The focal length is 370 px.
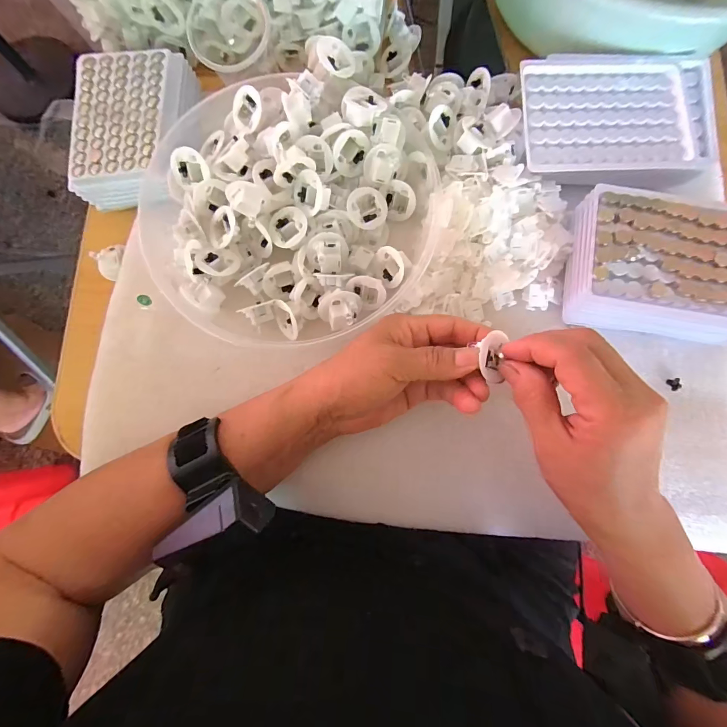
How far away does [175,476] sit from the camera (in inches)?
9.05

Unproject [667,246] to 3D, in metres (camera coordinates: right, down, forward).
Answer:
(0.223, -0.086, 0.269)

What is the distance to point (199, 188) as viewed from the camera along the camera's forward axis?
288mm

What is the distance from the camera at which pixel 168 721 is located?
0.825 feet

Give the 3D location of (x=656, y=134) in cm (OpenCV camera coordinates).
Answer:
(22.9, -17.9, 28.5)

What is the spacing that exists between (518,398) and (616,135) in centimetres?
23.4

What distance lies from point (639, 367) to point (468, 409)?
16.9 centimetres

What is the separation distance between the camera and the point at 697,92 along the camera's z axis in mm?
298

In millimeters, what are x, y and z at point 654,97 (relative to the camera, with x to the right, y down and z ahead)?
(233, -213, 293)

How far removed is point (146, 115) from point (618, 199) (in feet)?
1.265

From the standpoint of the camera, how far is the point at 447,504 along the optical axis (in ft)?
0.921

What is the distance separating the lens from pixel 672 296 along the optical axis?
264mm

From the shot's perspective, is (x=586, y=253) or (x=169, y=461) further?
(x=586, y=253)

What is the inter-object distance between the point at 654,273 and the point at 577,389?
0.151 m

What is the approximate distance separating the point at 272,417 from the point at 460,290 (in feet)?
0.591

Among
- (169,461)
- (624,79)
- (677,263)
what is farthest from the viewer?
(624,79)

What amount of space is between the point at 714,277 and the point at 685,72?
7.07 inches

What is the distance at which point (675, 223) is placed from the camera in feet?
0.893

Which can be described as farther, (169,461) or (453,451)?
(453,451)

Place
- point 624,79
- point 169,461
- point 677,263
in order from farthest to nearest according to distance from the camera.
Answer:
point 624,79, point 677,263, point 169,461

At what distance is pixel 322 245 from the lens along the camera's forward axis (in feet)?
0.928

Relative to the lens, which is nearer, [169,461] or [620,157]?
[169,461]

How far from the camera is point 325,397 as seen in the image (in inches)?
9.30
